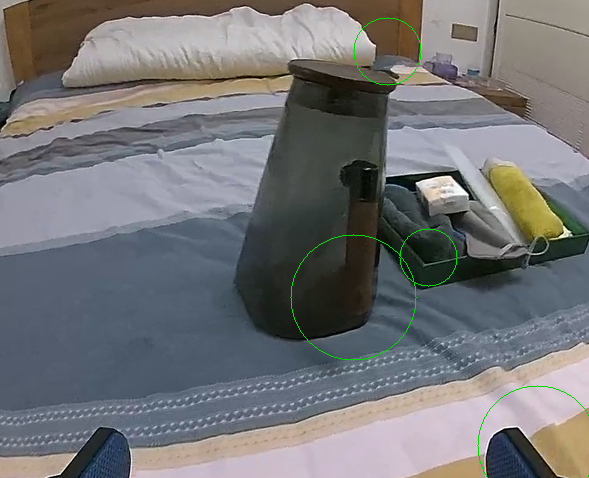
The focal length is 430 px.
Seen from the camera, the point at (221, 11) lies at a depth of 157.7 cm.
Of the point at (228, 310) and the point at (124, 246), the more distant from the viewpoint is the point at (124, 246).
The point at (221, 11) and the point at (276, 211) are 154.6 cm apart.
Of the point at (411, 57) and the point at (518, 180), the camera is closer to the point at (518, 180).
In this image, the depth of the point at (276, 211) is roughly 37.2 cm.
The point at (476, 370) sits 33.7 cm from the camera.
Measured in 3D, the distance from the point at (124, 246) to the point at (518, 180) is 56.1 cm.
